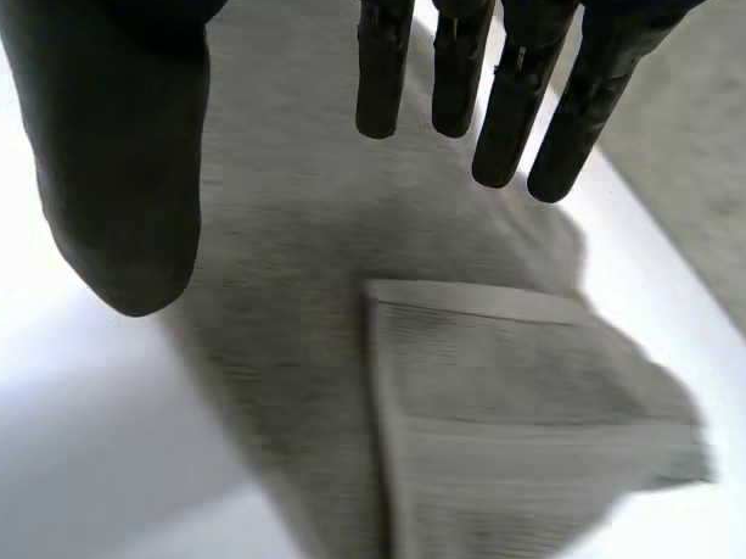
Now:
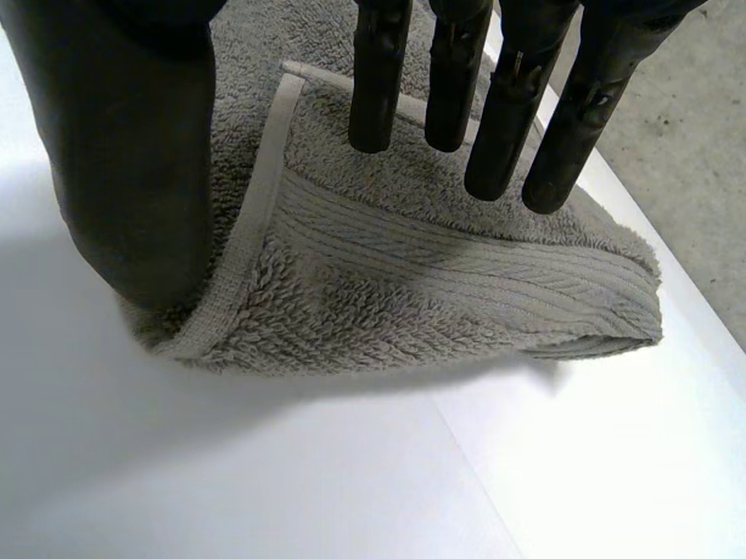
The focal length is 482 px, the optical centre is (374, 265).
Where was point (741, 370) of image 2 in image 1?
out of view
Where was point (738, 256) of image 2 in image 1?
out of view
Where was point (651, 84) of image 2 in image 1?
[714, 165]
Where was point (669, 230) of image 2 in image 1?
[738, 311]
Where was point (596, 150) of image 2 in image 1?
[658, 227]
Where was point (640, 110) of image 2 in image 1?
[703, 190]
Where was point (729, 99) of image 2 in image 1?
out of view
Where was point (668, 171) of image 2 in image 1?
[735, 251]
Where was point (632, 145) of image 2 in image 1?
[695, 224]
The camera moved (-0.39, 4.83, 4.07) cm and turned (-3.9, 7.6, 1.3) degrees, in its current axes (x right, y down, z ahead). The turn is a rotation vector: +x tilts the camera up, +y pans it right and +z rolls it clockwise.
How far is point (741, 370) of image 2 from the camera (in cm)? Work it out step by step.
In image 1: out of view, so can't triangulate
Estimated depth: about 48.2 cm
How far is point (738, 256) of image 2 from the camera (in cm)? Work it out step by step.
In image 1: out of view, so can't triangulate
Estimated depth: about 54.2 cm
